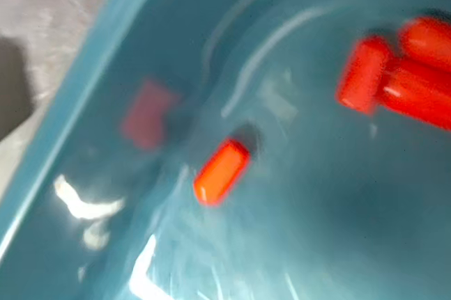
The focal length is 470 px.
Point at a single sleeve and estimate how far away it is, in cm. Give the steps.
Position in the image: (222, 172)
Endpoints: (199, 202), (241, 143)
Apparent size = √((241 - 199)² + (202 - 143)²) = 72 px
Real size ≈ 2.0 cm
Distance = focal length · real size / apparent size = 470 · 2.0 / 72 = 13.1 cm
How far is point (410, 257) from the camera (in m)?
0.13
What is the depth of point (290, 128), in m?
0.13
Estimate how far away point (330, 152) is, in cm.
12.8
